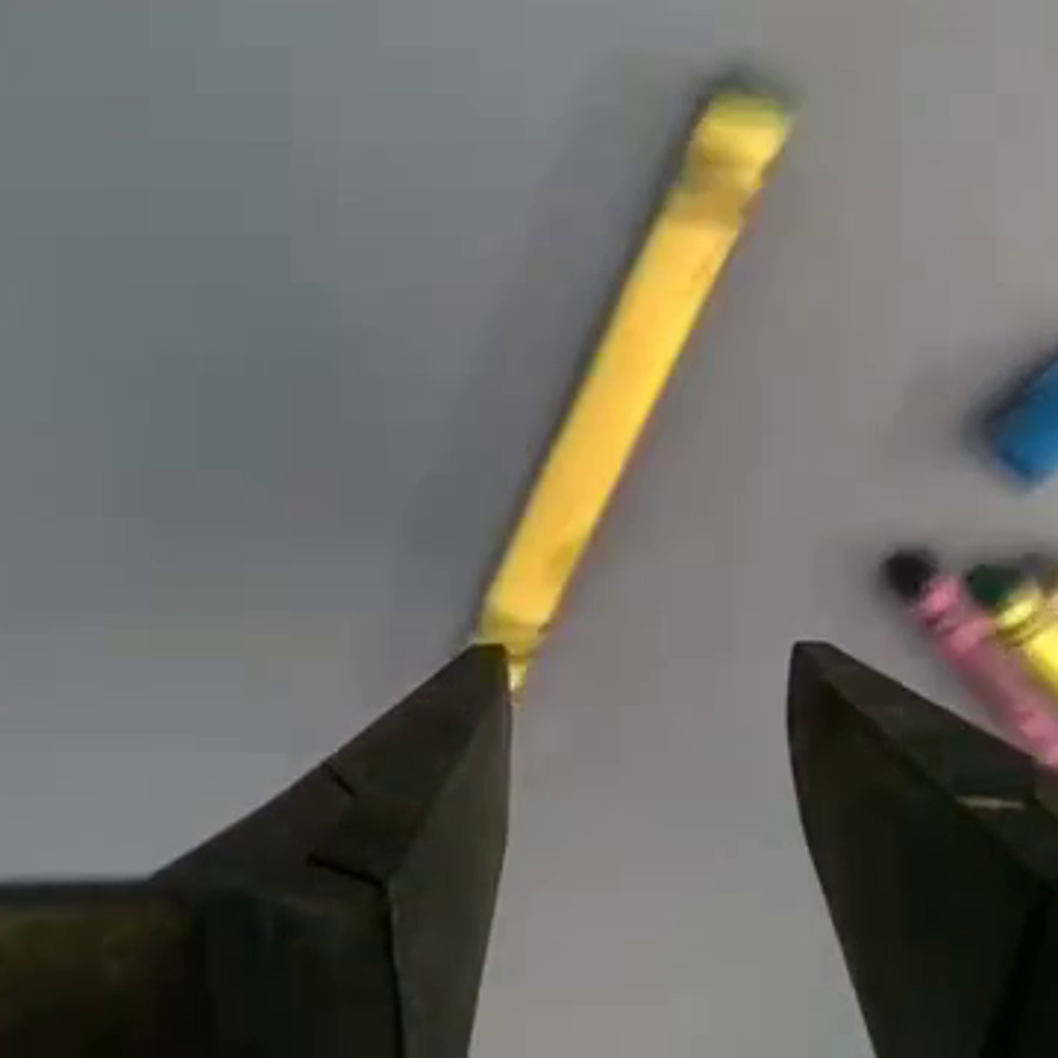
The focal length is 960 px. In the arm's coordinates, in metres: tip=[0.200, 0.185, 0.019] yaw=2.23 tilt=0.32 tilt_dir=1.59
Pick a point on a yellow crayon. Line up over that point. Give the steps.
Yellow crayon: pixel (618, 383)
Going straight down, the gripper lands at: (599, 565)
Error right in the picture ≈ 0.000 m
Error up in the picture ≈ 0.029 m
Picture right, in the arm's axes = (cos(yaw), sin(yaw)) = (cos(2.23), sin(2.23)) = (-0.612, 0.790)
Picture up, in the arm's axes = (-sin(yaw), cos(yaw)) = (-0.790, -0.612)
Move = error right × picture right + error up × picture up = 0.000 × (-0.612, 0.790) + 0.029 × (-0.790, -0.612) = (-0.023, -0.018) m
Target = tip + move = (0.200, 0.185) + (-0.023, -0.018) = (0.177, 0.167) m
Length of the move = √((-0.023)² + (-0.018)²) = 0.029 m
Lined up before the move (within 0.02 m)? 0.029 ≥ 0.02, so no
